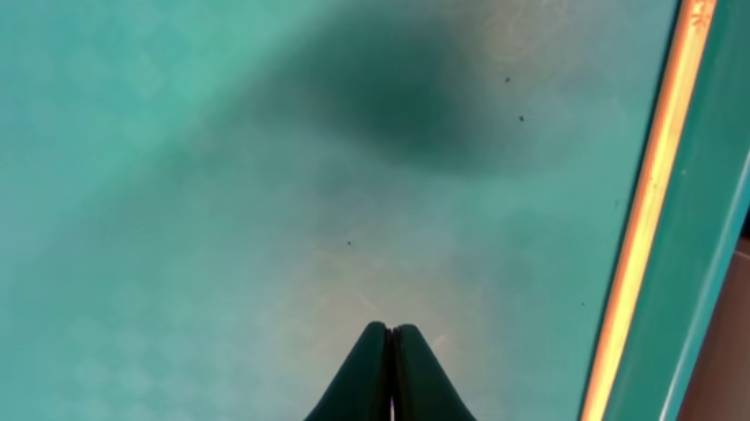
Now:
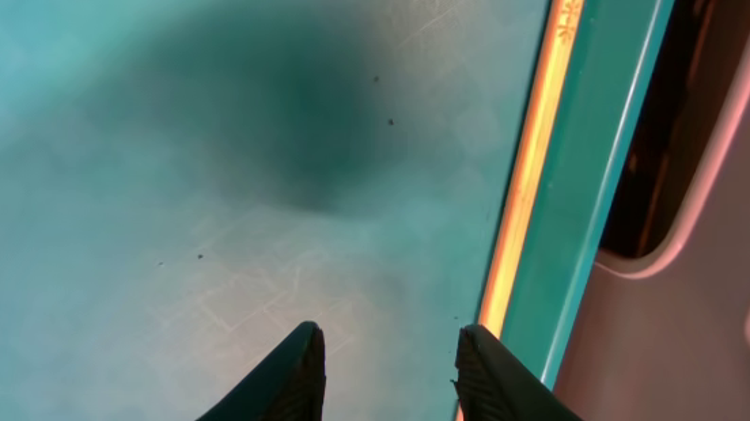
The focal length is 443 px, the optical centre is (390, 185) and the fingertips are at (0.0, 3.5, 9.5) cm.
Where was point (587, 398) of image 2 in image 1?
[730, 391]
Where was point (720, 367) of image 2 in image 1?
out of view
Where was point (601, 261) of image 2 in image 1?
[743, 250]
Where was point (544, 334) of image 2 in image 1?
[680, 322]
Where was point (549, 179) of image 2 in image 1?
[683, 167]
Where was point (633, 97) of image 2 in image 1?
out of view
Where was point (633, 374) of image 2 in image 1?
out of view
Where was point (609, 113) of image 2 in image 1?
out of view
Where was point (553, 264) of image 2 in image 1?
[689, 251]
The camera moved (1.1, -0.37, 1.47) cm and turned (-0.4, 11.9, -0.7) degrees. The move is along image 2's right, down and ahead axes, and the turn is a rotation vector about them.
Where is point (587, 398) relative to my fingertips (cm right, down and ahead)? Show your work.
Match in image 1: (730, 391)
Lens distortion: small
Without the rotation = (730, 391) rotated by (0.4, -11.9, 0.7) degrees = (599, 366)
Parallax in y = 366 − 398 = -32 px
Pixels from centre = 366 − 185 = 181 px
Depth = (focal length × move down − pixels from centre × move ahead) / parallax = (443 × (-0.37) − 181 × 1.47) / (-32) = (-163.91 − 266.07) / (-32) = -429.98 / (-32) = 13.4 cm
Right of the camera ≈ 6.1 cm
Down from the camera ≈ 6.5 cm
Offset = (right, down, depth) − fingertips = (6.1, 6.5, 13.4) − (0.0, 3.5, 9.5) = (6.1, 3.0, 3.9) cm
Is that point where the fingertips would close? no
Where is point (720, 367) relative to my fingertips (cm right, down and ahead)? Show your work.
Match in image 1: out of view, so can't triangulate
Depth by eye ≈ 8.9 cm
Right of the camera = (x − centre x) × depth / focal length = (720 − 390) × 8.9 / 443 = 6.6 cm
Down from the camera = (y − centre y) × depth / focal length = (367 − 185) × 8.9 / 443 = 3.7 cm
Offset = (right, down, depth) − fingertips = (6.6, 3.7, 8.9) − (0.0, 3.5, 9.5) = (6.6, 0.2, -0.6) cm
Is that point where the fingertips would close? no
